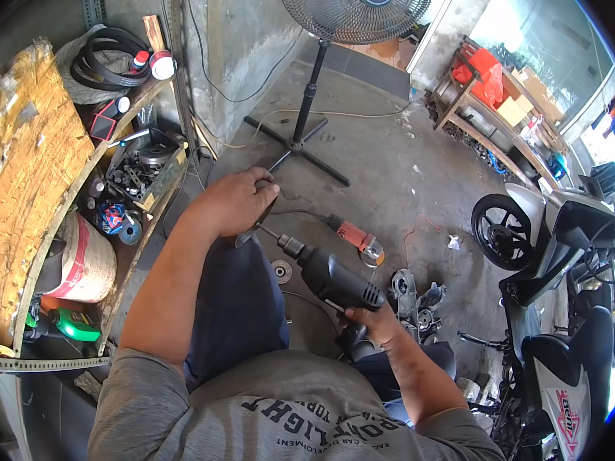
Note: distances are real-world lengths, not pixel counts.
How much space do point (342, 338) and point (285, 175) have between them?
748 mm

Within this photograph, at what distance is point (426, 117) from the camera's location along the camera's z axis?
61.41 inches

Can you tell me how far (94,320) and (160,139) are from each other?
72.3cm

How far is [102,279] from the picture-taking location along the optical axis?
524 millimetres

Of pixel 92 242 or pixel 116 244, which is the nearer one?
pixel 92 242

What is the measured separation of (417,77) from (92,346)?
271.7 centimetres

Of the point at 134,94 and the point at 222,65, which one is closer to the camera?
the point at 134,94

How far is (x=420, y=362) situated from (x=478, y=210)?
3.332 ft

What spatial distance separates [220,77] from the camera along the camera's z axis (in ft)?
2.18

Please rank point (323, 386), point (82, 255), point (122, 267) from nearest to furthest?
point (323, 386) → point (82, 255) → point (122, 267)

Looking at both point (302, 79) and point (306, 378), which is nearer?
point (306, 378)

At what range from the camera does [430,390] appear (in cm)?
30.2

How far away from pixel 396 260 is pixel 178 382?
3.089ft

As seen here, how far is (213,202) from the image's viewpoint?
0.27m

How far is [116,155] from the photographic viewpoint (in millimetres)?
541

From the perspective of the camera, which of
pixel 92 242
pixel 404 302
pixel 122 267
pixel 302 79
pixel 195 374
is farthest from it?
pixel 302 79

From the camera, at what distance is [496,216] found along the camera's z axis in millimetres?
1283

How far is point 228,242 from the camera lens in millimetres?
369

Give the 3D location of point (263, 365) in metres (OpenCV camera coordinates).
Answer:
(-0.070, 0.220, 0.337)

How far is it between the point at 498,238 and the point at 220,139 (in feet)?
4.63

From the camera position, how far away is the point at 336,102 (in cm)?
131.1

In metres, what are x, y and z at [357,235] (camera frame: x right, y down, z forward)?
(0.194, 0.020, 0.898)

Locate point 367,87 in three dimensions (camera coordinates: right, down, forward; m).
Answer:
(0.461, -1.055, 1.481)
